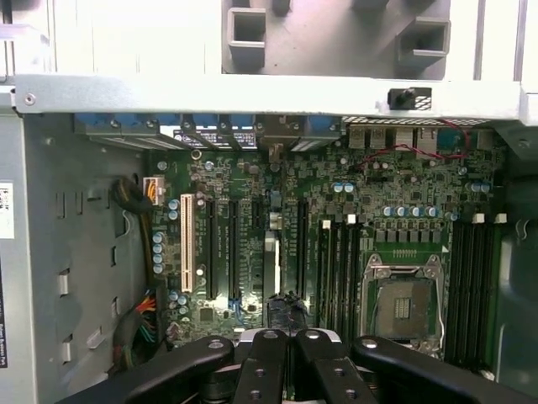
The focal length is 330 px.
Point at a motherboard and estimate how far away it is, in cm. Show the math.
Position in the image: (339, 227)
Edges: (152, 234), (454, 242)
Apparent size = sqrt((454 - 152)^2 + (242 - 234)^2) = 302 px
Real size ≈ 27.5 cm
Distance = focal length * real size / apparent size = 330 * 27.5 / 302 = 30.0 cm
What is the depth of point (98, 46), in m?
0.31
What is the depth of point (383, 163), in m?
0.29
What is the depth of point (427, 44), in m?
0.28
